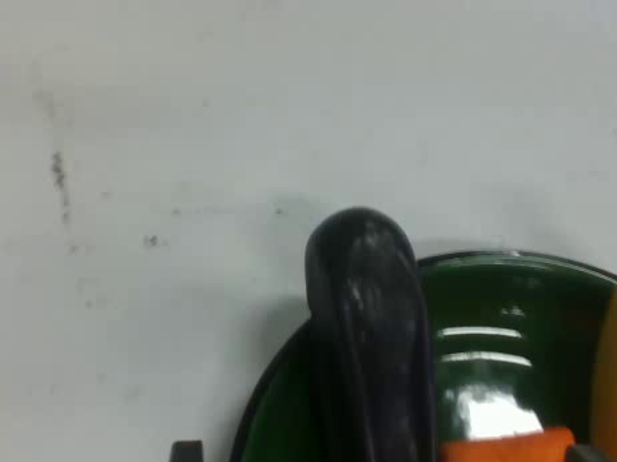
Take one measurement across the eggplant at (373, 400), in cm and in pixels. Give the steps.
True size ≈ 4.8 cm
Edges: (316, 404), (434, 396)
Apparent size = sqrt((434 - 316)^2 + (404 - 396)^2) = 118 px
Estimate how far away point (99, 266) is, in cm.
38.1
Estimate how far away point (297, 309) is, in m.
0.372
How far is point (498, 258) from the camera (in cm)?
34.5
